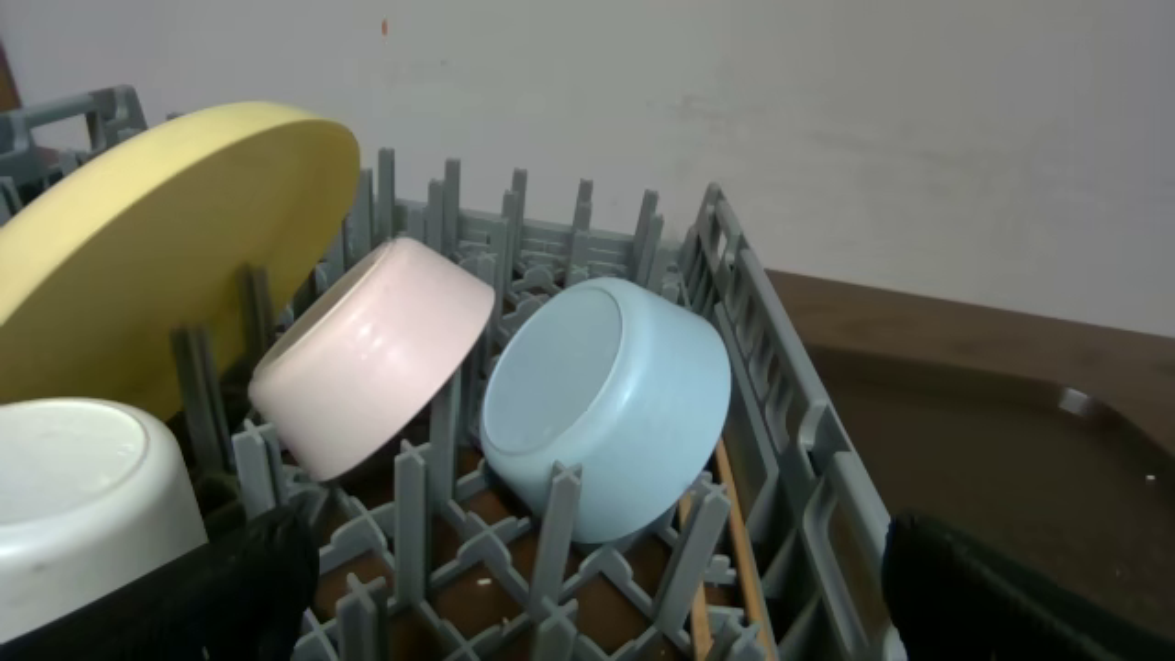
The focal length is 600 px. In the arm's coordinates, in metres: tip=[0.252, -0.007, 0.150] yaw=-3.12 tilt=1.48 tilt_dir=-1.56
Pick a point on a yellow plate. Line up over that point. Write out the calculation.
Yellow plate: pixel (217, 195)
Where the gripper would land: below the image
Error right in the image ≈ -0.119 m
Error up in the image ≈ 0.118 m
Image right, in the arm's axes = (cos(yaw), sin(yaw)) = (cos(-3.12), sin(-3.12)) = (-1.000, -0.022)
Image up, in the arm's axes = (-sin(yaw), cos(yaw)) = (0.022, -1.000)
Move = error right * image right + error up * image up = -0.119 * (-1.000, -0.022) + 0.118 * (0.022, -1.000) = (0.122, -0.115) m
Target = tip + move = (0.252, -0.007) + (0.122, -0.115) = (0.374, -0.122) m
Distance to move = sqrt(0.122^2 + (-0.115)^2) = 0.168 m
Already lined up (within 0.02 m)? 0.168 >= 0.02, so no
